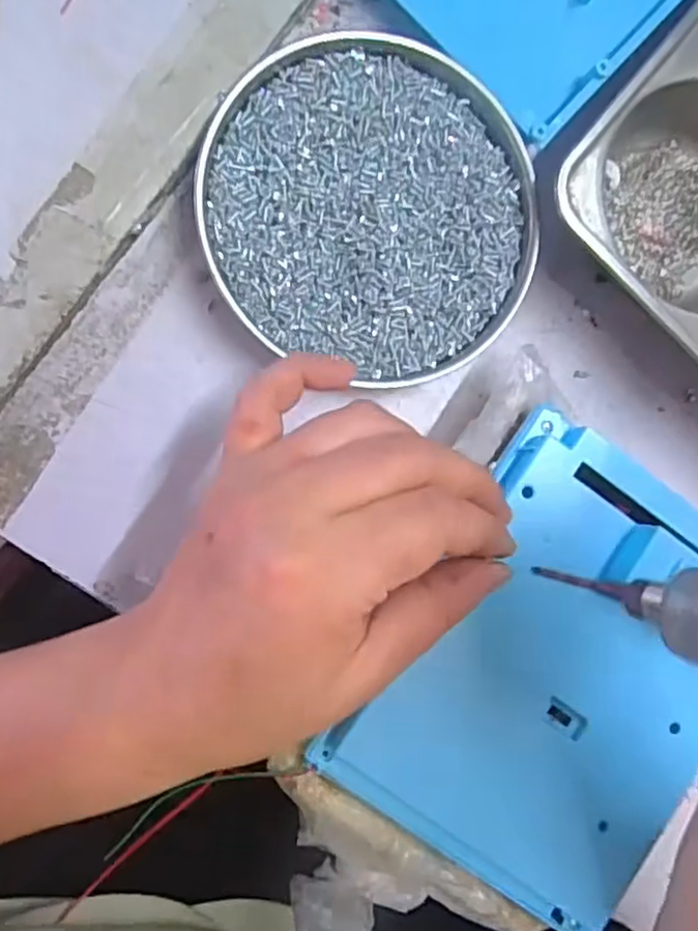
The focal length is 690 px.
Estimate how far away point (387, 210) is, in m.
0.269
